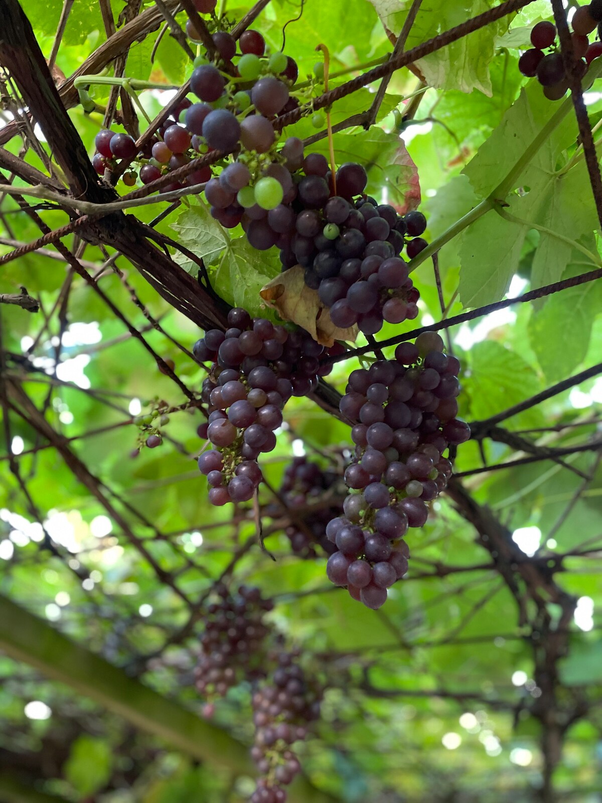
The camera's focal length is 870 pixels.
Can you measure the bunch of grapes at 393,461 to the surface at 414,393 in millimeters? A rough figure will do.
Best guess: 44mm.

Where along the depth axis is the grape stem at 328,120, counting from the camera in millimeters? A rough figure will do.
I'd say 507mm.

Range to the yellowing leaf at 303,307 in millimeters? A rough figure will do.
Depth: 520mm.

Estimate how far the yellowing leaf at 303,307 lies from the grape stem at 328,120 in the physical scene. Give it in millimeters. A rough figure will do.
That's roughly 110mm.

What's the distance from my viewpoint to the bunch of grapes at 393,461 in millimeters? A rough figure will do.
I'd estimate 510mm.

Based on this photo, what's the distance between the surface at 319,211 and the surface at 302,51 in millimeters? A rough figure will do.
Just about 332mm.

